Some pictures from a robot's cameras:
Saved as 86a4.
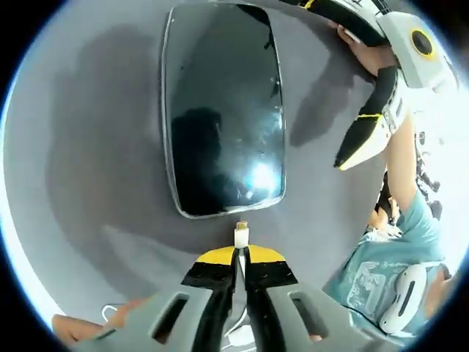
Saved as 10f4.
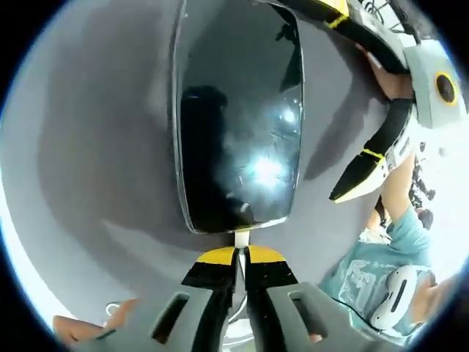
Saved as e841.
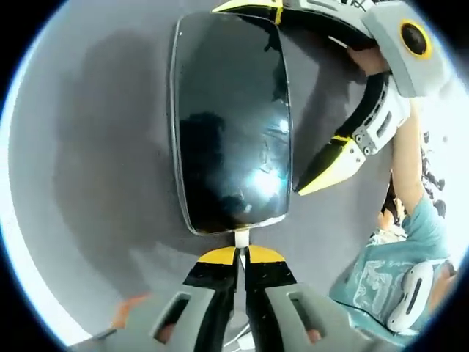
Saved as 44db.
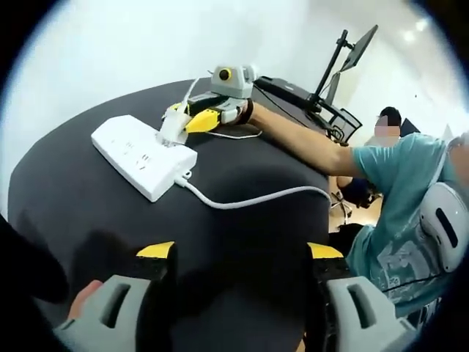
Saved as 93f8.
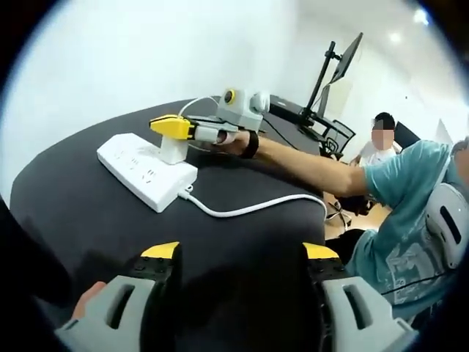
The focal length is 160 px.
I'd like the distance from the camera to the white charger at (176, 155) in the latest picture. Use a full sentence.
The z-distance from the camera to the white charger at (176, 155) in the latest picture is 9.2in.
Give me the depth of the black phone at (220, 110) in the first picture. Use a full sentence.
The black phone at (220, 110) in the first picture is at a depth of 3.0in.
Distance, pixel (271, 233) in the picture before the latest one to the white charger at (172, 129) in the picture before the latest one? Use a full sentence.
A string stretched from pixel (271, 233) in the picture before the latest one to the white charger at (172, 129) in the picture before the latest one would measure 8.0in.
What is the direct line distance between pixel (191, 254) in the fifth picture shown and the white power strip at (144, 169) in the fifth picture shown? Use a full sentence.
From pixel (191, 254) in the fifth picture shown to the white power strip at (144, 169) in the fifth picture shown it is 5.8in.
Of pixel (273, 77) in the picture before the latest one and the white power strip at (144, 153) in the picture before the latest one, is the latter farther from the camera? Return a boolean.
False
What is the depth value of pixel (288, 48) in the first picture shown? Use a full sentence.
Pixel (288, 48) in the first picture shown is at a depth of 3.0in.
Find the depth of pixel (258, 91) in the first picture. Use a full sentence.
Seen from the camera, pixel (258, 91) in the first picture lies at a depth of 3.1in.
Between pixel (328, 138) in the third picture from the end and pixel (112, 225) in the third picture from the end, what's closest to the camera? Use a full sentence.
Of pixel (328, 138) in the third picture from the end and pixel (112, 225) in the third picture from the end, the lower depth value goes to pixel (112, 225) in the third picture from the end.
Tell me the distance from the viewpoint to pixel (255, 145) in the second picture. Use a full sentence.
The z-distance from the camera to pixel (255, 145) in the second picture is 3.0in.
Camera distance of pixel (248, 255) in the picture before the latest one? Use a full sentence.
The camera is separated from pixel (248, 255) in the picture before the latest one by 6.8in.
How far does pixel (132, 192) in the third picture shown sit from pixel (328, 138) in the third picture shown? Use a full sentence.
The straight-line distance between pixel (328, 138) in the third picture shown and pixel (132, 192) in the third picture shown is 5.6in.
